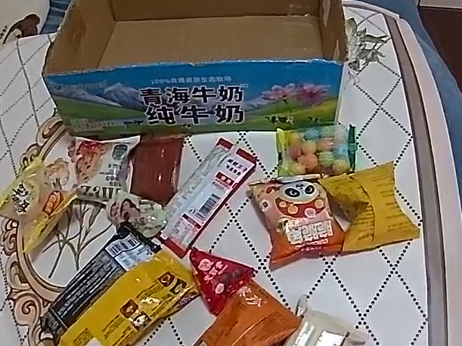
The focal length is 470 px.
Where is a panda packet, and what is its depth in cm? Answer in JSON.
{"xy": [304, 216], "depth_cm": 42.7}
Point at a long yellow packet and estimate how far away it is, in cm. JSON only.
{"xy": [126, 310], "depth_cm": 40.9}
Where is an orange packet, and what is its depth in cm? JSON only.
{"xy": [240, 344], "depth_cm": 37.9}
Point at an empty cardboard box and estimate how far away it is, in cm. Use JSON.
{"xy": [202, 31], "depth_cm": 61.5}
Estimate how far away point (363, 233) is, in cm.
41.8
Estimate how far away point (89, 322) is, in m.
0.404
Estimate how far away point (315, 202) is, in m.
0.433
